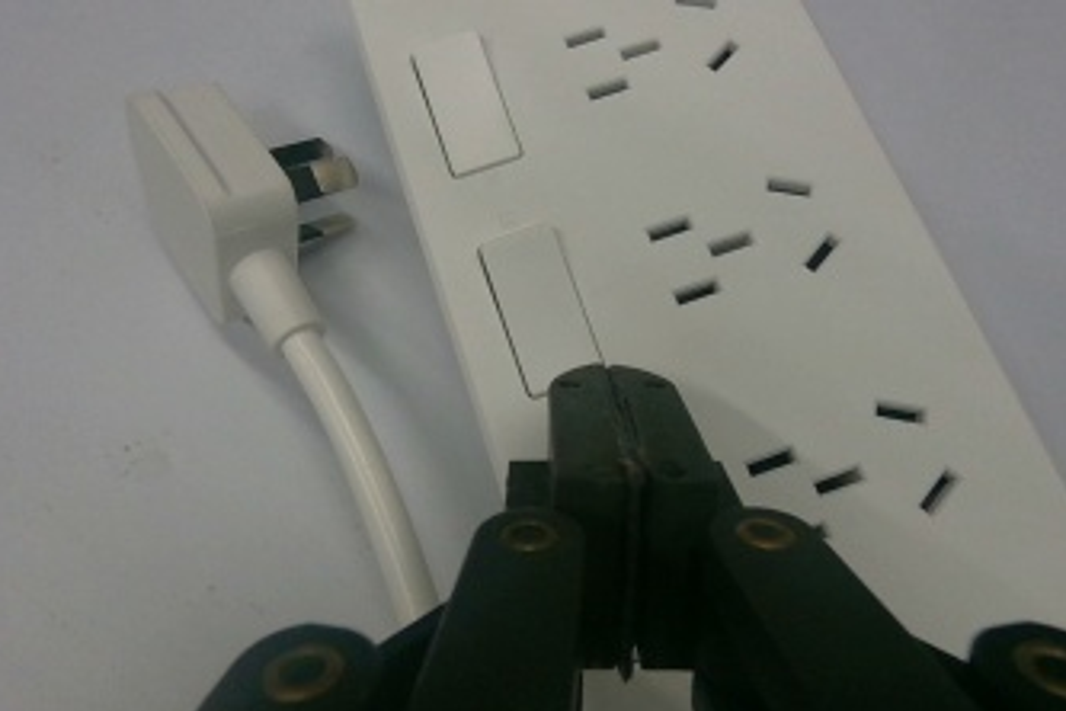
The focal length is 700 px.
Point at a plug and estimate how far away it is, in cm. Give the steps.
Position in the image: (225, 184)
Opposite edges: (159, 93), (295, 259)
Size in the image = sqrt((295 - 159)**2 + (259 - 93)**2) = 215 px
Real size ~ 3.8 cm
Distance from the camera = focal length * real size / size in the image = 700 * 3.8 / 215 = 12.4 cm
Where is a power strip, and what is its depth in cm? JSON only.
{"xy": [667, 219], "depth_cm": 12.3}
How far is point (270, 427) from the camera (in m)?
0.14
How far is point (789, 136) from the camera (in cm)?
12.6
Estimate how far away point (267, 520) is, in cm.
13.9
